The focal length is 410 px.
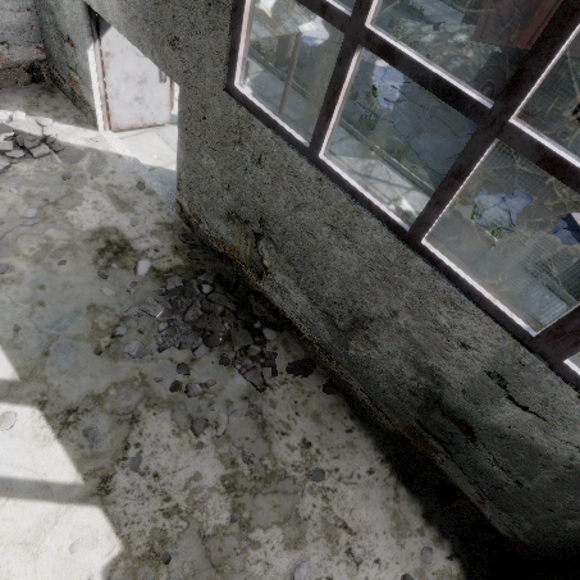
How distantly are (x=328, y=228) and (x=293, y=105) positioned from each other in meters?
6.64

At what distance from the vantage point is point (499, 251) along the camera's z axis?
27.4 feet

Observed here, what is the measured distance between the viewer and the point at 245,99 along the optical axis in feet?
14.2

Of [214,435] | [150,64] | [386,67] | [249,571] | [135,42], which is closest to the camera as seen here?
[249,571]

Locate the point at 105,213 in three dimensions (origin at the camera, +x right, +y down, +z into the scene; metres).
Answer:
(-2.89, -1.21, 6.39)

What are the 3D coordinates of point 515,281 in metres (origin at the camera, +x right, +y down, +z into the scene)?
(4.35, -0.18, 7.93)

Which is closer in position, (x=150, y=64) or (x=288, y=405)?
(x=288, y=405)

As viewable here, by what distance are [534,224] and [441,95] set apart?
771 cm

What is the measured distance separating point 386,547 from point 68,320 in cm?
466

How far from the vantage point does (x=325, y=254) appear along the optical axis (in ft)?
14.8

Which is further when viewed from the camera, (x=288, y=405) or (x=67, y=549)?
(x=288, y=405)

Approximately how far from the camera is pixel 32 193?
627cm

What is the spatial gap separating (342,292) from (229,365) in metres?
1.87

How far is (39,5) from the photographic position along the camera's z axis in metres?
6.78

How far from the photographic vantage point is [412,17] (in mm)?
15431

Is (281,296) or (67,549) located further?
(281,296)

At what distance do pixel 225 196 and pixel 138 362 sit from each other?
241cm

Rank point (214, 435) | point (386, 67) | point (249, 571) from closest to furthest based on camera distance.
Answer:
point (249, 571)
point (214, 435)
point (386, 67)

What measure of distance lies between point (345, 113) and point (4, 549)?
10065 millimetres

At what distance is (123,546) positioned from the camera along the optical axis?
4.08m

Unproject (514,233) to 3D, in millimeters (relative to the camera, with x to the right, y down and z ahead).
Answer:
(4830, -1226, 8822)

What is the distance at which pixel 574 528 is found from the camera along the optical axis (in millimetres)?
3821

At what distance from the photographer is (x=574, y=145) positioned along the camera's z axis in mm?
8563
